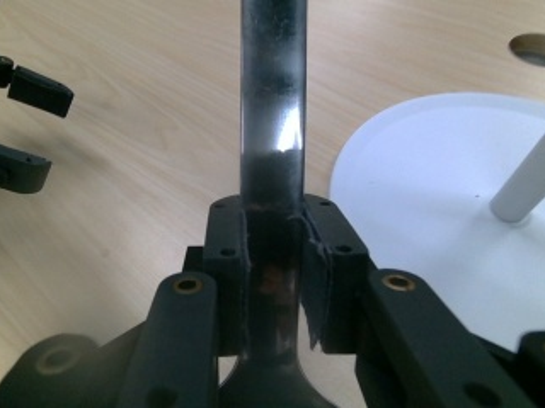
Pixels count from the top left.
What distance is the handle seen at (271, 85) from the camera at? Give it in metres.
0.087
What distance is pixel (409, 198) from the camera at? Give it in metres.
0.240
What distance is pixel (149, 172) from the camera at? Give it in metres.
0.268
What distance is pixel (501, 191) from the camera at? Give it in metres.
0.221
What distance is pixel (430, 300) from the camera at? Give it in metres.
0.067
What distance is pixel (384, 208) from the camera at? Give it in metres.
0.235
